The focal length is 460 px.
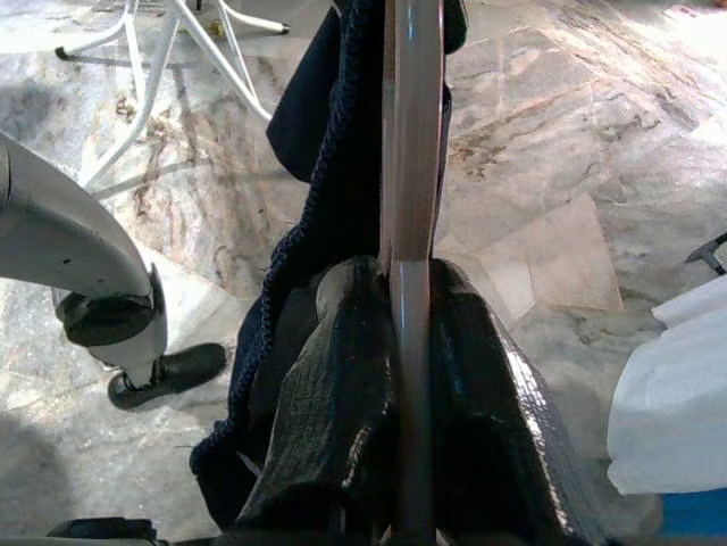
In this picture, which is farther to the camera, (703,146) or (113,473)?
(703,146)

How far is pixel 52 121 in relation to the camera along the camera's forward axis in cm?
108.4

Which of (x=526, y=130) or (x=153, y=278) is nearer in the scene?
(x=153, y=278)

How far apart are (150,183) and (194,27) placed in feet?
1.222

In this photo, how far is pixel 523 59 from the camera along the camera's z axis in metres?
1.431

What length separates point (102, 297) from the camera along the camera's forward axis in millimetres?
433

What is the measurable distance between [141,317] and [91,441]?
37.5cm

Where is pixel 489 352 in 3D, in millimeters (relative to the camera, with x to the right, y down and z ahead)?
(17, 12, 63)

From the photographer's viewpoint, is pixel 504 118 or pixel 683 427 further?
pixel 504 118

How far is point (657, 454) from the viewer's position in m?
0.733

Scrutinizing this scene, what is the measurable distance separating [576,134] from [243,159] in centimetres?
89.8

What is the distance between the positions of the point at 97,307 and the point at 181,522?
1.373ft

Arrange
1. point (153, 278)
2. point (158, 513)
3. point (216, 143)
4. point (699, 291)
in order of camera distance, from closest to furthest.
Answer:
1. point (153, 278)
2. point (158, 513)
3. point (699, 291)
4. point (216, 143)

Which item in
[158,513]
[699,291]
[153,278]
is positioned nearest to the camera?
[153,278]

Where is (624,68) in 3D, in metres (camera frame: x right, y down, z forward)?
(0.842, -0.639, 1.478)

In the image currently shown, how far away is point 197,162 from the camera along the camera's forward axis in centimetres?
105.2

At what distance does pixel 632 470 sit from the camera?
764 mm

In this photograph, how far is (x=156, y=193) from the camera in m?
0.994

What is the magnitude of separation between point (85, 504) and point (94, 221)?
521 millimetres

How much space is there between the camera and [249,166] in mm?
1064

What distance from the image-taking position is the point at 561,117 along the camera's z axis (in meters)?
1.300

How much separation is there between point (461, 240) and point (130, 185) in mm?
736

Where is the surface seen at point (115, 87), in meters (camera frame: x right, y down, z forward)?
(-0.633, -0.459, 1.170)
